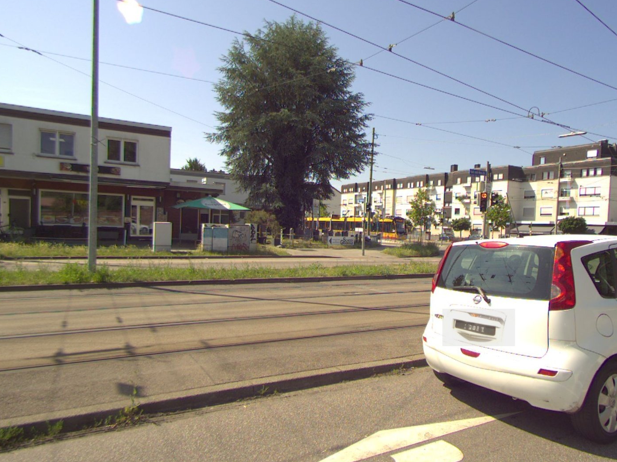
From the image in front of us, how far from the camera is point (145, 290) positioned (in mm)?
9268

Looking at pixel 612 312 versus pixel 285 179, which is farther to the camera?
pixel 285 179

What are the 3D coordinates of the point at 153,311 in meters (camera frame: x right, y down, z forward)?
(-2.54, 1.27, 7.19)

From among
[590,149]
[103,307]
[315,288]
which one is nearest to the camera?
[103,307]

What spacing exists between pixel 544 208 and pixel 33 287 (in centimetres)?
7323

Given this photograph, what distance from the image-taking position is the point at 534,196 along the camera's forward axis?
69412mm

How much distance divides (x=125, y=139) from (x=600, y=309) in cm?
3050

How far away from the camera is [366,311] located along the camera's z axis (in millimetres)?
7920

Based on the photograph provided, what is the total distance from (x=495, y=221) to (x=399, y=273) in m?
55.0

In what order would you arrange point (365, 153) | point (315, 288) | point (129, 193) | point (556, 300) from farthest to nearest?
point (365, 153), point (129, 193), point (315, 288), point (556, 300)

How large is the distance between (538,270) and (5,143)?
27.0 metres

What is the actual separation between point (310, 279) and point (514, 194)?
230 ft

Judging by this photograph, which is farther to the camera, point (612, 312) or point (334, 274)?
point (334, 274)

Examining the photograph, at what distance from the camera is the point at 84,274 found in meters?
9.83

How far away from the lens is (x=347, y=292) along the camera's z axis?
9852mm

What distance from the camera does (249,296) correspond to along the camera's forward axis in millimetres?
8964

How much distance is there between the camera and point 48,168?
79.1 feet

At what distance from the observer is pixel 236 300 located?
28.0ft

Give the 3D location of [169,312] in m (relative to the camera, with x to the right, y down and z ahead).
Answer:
(-2.29, 1.28, 7.20)

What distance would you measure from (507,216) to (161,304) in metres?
62.8

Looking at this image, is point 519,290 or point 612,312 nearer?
point 612,312

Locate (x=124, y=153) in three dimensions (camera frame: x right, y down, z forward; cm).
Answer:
(-1237, -499, 2977)

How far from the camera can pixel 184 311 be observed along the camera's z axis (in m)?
7.22
